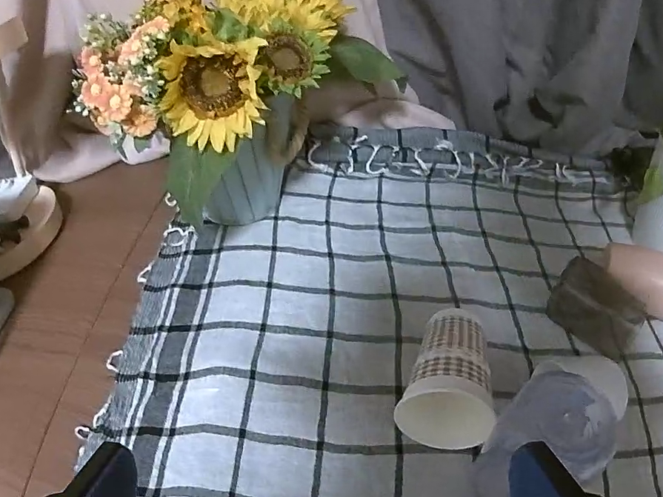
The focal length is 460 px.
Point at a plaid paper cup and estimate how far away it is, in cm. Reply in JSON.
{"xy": [448, 381], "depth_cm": 29.5}
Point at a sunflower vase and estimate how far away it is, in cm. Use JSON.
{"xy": [247, 177], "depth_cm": 45.7}
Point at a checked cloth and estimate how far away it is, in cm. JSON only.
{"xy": [298, 407], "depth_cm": 35.9}
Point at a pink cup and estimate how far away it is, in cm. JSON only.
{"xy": [654, 281], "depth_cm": 37.9}
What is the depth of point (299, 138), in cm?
46.6
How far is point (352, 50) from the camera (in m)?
0.44
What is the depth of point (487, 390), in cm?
29.9
